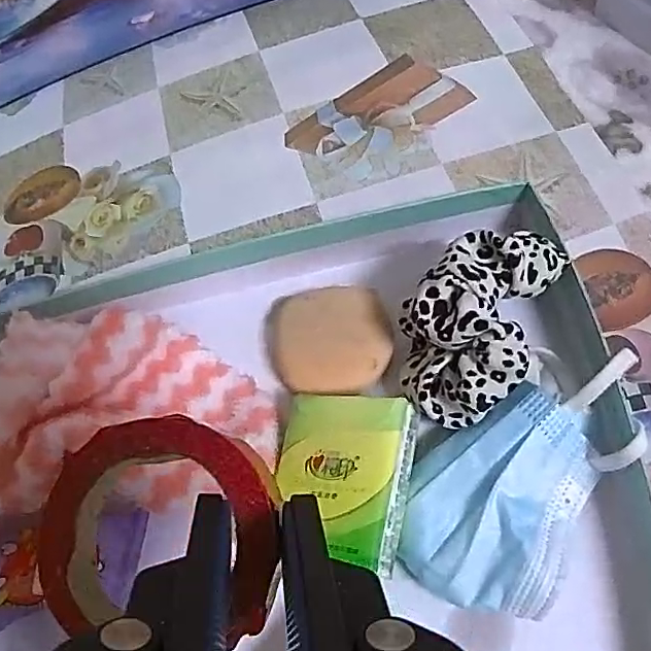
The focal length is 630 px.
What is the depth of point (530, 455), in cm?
20.7
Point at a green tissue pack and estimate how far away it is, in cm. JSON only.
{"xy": [344, 475], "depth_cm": 21.6}
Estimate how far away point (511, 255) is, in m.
0.213
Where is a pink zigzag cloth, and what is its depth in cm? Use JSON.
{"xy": [123, 392], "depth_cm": 25.1}
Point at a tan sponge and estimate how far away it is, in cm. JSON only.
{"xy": [333, 340], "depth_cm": 25.5}
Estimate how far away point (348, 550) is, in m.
0.204
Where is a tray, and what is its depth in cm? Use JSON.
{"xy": [638, 475], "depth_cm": 19.3}
